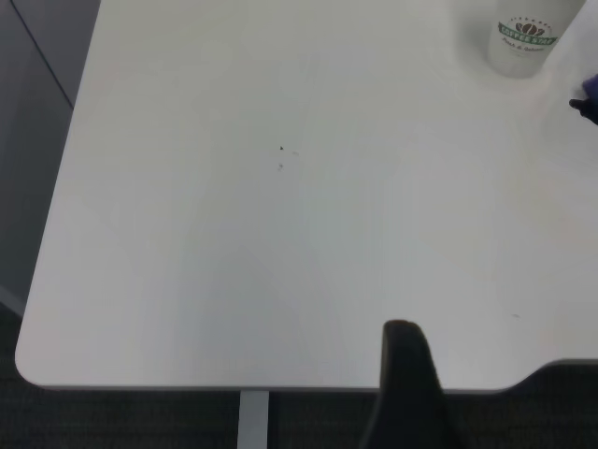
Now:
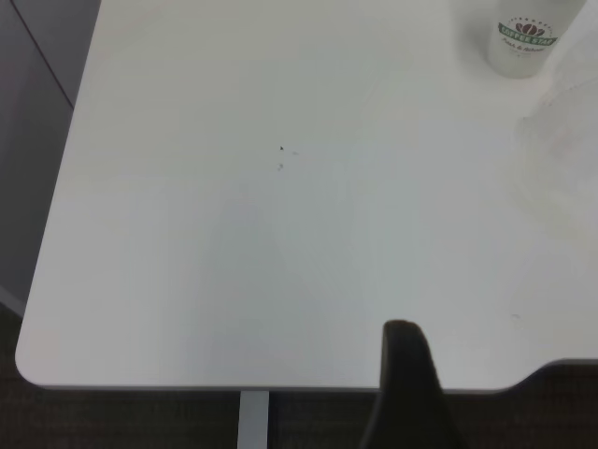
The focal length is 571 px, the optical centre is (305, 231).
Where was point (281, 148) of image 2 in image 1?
[281, 147]
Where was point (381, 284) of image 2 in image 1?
[381, 284]
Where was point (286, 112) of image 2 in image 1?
[286, 112]
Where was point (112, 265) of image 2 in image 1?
[111, 265]
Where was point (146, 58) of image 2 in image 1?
[145, 58]
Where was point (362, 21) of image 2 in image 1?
[361, 21]
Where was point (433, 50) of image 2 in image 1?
[432, 50]
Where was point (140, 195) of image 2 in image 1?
[140, 195]
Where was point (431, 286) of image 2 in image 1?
[430, 286]
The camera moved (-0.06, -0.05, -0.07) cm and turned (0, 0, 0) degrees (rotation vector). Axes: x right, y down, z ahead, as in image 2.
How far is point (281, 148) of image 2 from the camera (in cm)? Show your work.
Match in image 1: (281, 147)
Lens distortion: small
With the camera's turn undone = (281, 147) rotated by (0, 0, 0) degrees = (281, 147)
Disparity in y = 147 - 148 = -1 px, too small to triangulate
Estimated depth ≈ 57.1 cm
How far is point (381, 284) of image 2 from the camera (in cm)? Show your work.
Match in image 1: (381, 284)
Lens distortion: small
With the camera's turn undone = (381, 284) rotated by (0, 0, 0) degrees = (381, 284)
Disparity in x = 381 - 381 = 0 px, too small to triangulate
Estimated depth ≈ 49.9 cm
